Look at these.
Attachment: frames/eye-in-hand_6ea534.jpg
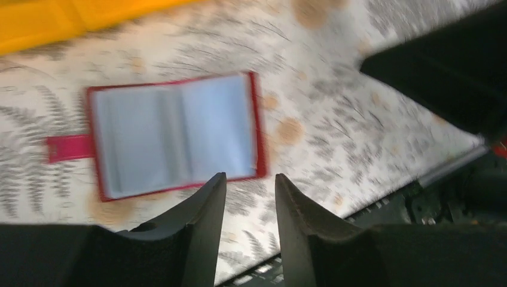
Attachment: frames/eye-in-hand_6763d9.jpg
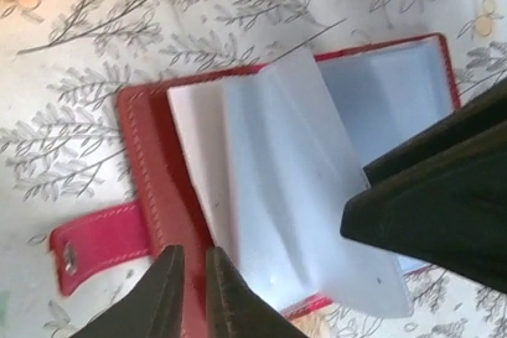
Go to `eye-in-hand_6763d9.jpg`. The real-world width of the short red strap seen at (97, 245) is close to 21 mm.
